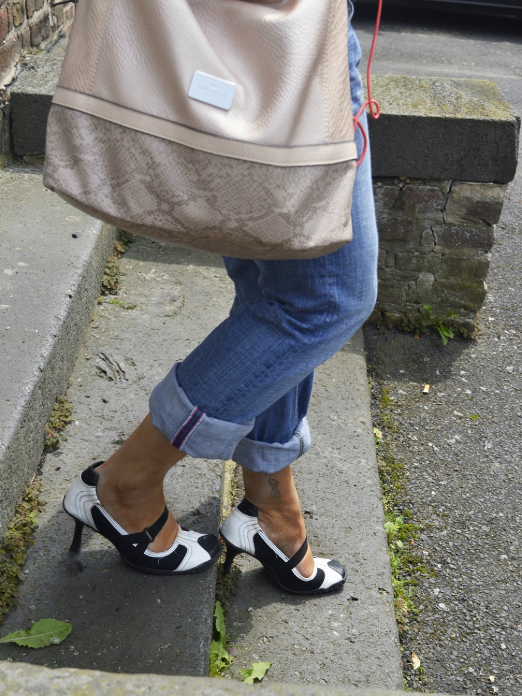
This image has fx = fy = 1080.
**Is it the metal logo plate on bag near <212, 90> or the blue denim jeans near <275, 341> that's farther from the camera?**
the blue denim jeans

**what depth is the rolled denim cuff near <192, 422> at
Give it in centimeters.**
148.2 centimeters

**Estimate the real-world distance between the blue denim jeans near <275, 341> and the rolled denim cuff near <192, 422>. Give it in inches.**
6.4 inches

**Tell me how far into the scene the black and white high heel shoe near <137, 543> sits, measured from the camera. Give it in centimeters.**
164.3 centimeters

